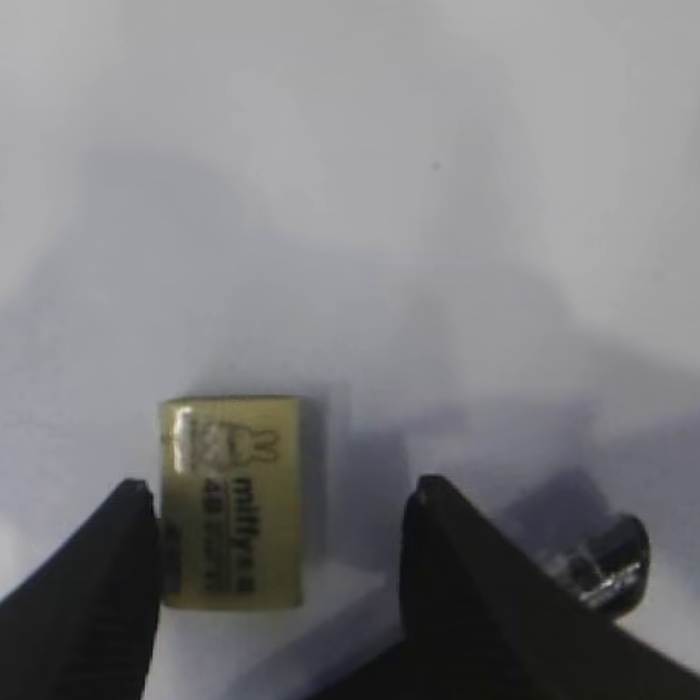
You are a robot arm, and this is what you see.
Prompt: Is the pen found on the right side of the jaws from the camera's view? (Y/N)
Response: Y

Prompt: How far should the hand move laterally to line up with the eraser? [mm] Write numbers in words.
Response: Six millimetres to the left

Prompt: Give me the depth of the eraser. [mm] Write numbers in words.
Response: One hundred fourteen millimetres

